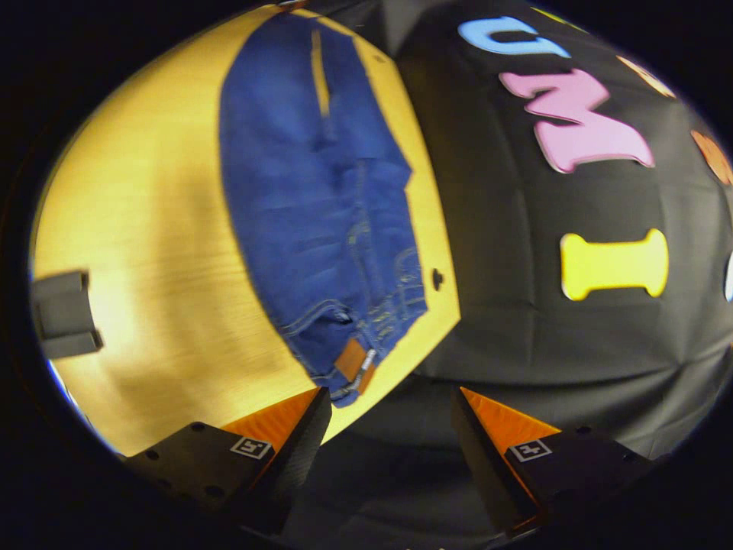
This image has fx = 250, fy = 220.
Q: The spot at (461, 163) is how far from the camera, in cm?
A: The camera is 51.4 cm from the spot at (461, 163).
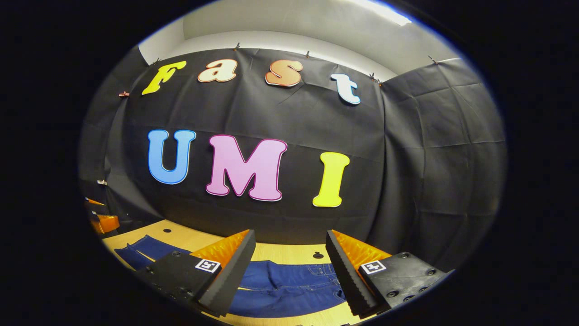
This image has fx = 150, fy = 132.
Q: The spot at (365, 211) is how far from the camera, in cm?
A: The camera is 73.9 cm from the spot at (365, 211).
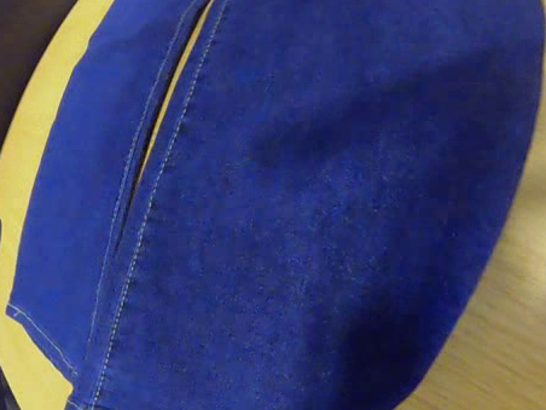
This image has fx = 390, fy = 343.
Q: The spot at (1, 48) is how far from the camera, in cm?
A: The camera is 39.4 cm from the spot at (1, 48).
